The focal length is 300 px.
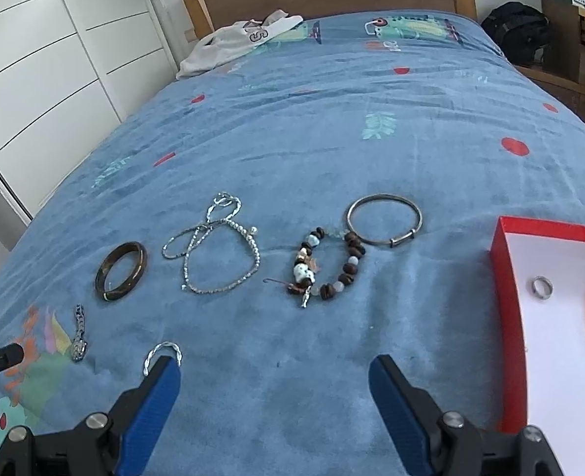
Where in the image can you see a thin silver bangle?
(383, 219)

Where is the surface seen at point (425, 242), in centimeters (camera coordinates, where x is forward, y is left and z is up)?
(23.6, -11.1, -0.2)

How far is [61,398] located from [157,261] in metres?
0.182

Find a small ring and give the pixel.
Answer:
(541,286)

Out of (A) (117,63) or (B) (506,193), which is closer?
(B) (506,193)

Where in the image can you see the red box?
(506, 319)

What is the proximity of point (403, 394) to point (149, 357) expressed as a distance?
0.705ft

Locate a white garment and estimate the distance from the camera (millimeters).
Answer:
(229, 46), 1149 millimeters

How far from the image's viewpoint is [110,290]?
27.7 cm

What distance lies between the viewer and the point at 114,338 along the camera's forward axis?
0.241m

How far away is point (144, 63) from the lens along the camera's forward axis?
142.8 cm

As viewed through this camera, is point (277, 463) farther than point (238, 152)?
No

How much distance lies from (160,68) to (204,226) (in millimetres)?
1802

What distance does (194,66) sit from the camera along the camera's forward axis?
3.875ft

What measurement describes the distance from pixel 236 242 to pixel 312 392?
0.529 feet

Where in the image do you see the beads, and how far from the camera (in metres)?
(325, 266), 0.239 metres

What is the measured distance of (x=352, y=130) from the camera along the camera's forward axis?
0.407m

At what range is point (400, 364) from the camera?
16.8cm

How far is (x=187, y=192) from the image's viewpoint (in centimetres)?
37.9

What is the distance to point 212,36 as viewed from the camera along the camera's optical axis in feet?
4.057

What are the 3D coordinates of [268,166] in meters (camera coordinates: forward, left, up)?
(0.373, 0.029, 0.090)
